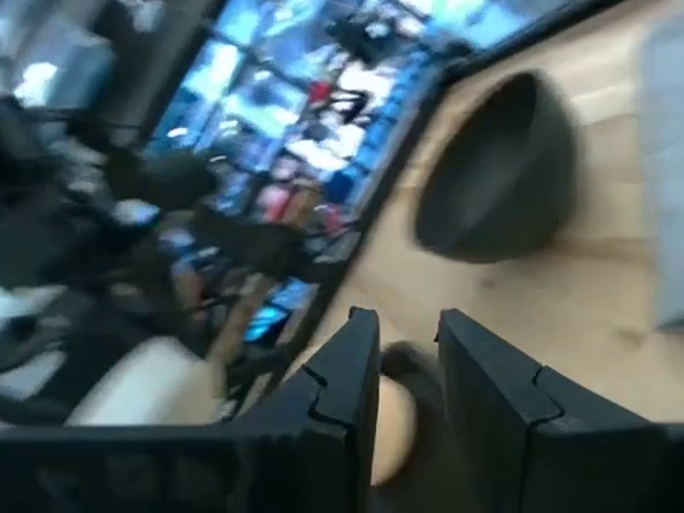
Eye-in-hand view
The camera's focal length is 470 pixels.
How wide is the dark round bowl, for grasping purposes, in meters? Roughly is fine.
0.12 m.

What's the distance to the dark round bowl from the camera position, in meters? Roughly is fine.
0.27 m.

